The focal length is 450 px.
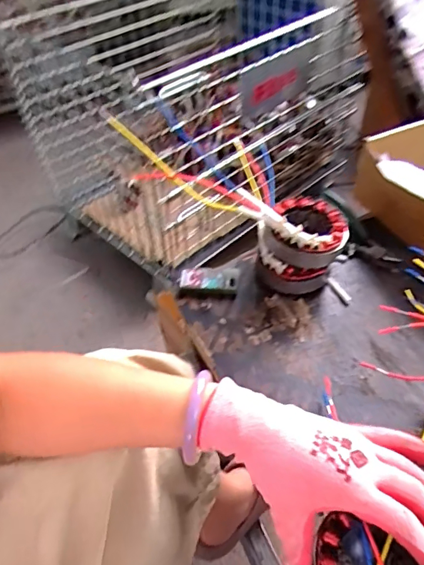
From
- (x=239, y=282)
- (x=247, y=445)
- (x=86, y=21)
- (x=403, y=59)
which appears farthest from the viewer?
(x=86, y=21)

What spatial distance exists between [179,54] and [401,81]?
89.0 cm

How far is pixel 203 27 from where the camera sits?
5.154 ft

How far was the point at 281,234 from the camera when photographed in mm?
457

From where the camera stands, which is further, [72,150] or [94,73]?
[72,150]

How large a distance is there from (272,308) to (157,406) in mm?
207

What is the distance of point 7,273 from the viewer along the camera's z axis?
140.9 cm

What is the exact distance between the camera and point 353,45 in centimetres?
113.1

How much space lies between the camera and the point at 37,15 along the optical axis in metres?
1.326

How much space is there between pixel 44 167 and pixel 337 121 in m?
0.922

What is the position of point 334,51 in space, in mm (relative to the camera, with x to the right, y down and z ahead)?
(305, -577, 1113)

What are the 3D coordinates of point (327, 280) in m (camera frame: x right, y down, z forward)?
(0.134, -0.002, 0.515)

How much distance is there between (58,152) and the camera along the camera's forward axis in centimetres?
146.1

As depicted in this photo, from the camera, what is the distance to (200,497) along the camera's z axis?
0.542 m

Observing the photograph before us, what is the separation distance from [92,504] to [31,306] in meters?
1.151

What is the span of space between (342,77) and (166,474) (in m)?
1.122

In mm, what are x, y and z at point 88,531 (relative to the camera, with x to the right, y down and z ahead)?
(-100, 201, 360)

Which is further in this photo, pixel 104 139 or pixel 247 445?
pixel 104 139

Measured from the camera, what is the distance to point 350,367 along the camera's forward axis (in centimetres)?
44.3

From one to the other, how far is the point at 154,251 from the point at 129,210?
16.0cm

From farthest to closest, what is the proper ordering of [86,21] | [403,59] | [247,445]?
[86,21] > [403,59] > [247,445]

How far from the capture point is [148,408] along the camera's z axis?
33.6cm

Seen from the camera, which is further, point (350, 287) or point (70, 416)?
point (350, 287)
